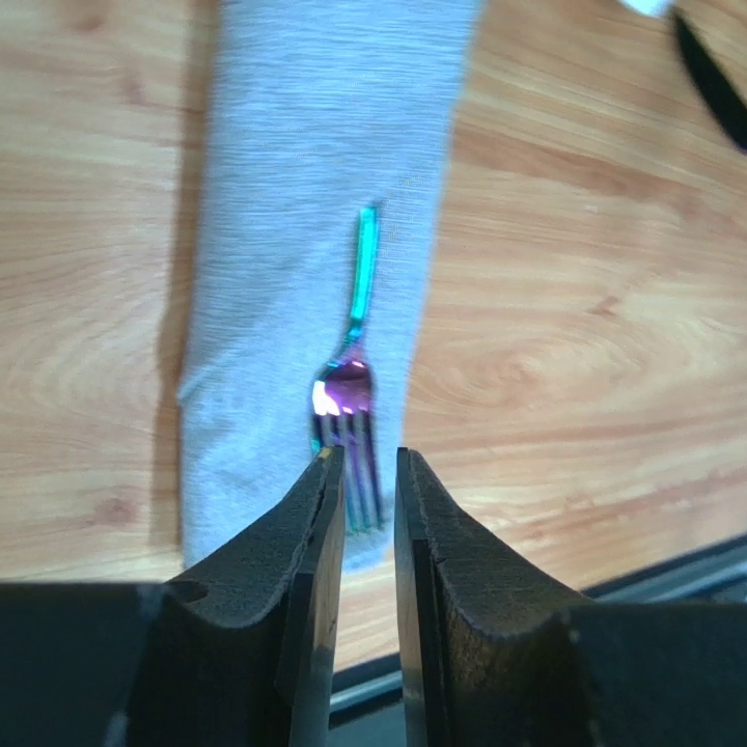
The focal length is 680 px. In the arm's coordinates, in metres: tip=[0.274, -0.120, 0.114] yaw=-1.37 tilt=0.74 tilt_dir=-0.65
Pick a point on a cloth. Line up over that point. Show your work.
Cloth: at (338, 74)
Spot straight below the gripper: (221, 349)
Offset right in the picture ≈ 0.045 m
Offset up in the picture ≈ 0.081 m
Picture right, in the arm's axes = (cos(yaw), sin(yaw)) = (cos(-1.37), sin(-1.37)) = (0.199, -0.980)
Picture up, in the arm's axes = (-sin(yaw), cos(yaw)) = (0.980, 0.199)
Move = offset right × picture right + offset up × picture up = 0.045 × (0.199, -0.980) + 0.081 × (0.980, 0.199) = (0.088, -0.028) m
Target = tip + move = (0.274, -0.120) + (0.088, -0.028) = (0.362, -0.148) m
Length of the move = √(0.088² + (-0.028)²) = 0.092 m
Lined up before moving (within 0.02 m)? 0.092 ≥ 0.02, so no
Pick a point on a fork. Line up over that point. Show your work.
Fork: at (343, 385)
Spot straight below the gripper: (221, 349)
Offset right in the picture ≈ 0.049 m
Offset up in the picture ≈ -0.026 m
Picture right, in the arm's axes = (cos(yaw), sin(yaw)) = (cos(-1.37), sin(-1.37)) = (0.199, -0.980)
Picture up, in the arm's axes = (-sin(yaw), cos(yaw)) = (0.980, 0.199)
Move = offset right × picture right + offset up × picture up = 0.049 × (0.199, -0.980) + (-0.026) × (0.980, 0.199) = (-0.016, -0.053) m
Target = tip + move = (0.274, -0.120) + (-0.016, -0.053) = (0.258, -0.173) m
Length of the move = √((-0.016)² + (-0.053)²) = 0.055 m
Lined up before moving (within 0.02 m)? 0.055 ≥ 0.02, so no
